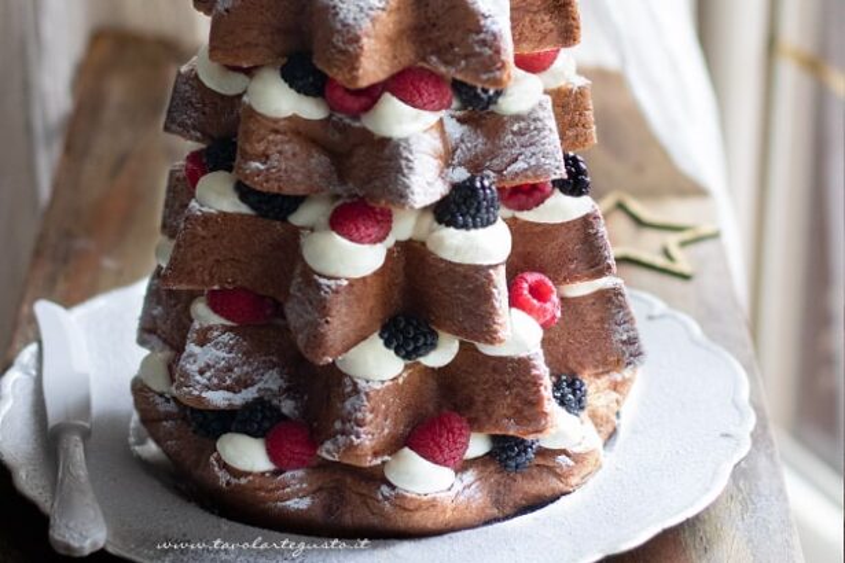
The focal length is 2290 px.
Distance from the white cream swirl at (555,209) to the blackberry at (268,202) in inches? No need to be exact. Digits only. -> 4
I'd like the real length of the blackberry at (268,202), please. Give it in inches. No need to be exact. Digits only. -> 1
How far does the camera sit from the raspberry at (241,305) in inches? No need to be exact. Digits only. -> 35
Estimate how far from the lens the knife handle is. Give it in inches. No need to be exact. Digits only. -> 33
